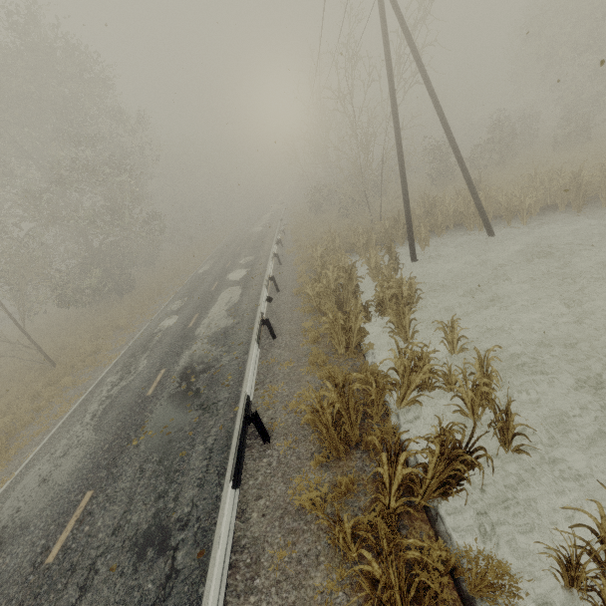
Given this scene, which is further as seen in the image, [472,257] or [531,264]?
[472,257]

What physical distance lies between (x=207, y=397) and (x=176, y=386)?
1.78 metres

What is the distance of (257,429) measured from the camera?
24.4 ft

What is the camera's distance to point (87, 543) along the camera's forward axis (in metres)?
6.46

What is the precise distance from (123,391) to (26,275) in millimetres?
10421

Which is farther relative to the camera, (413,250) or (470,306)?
(413,250)

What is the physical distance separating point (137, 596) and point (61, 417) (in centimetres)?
952

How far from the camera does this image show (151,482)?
24.2ft

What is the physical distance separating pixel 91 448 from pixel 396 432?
28.5 ft

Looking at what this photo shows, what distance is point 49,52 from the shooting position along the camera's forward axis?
19568mm

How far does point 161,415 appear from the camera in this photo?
31.8 feet

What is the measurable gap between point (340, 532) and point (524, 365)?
21.0 feet

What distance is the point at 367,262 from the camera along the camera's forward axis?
14.1 metres

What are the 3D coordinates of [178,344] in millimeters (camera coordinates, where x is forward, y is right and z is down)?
(14159, -5473, 1833)

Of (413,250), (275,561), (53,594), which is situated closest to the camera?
(275,561)

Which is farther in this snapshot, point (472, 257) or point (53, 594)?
point (472, 257)

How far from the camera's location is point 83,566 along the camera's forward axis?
6035mm

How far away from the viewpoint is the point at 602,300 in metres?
9.00

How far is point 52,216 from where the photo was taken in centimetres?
2133

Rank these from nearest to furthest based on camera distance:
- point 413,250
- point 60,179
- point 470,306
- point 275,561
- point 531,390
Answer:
point 275,561 → point 531,390 → point 470,306 → point 413,250 → point 60,179

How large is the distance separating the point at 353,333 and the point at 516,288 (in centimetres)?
601
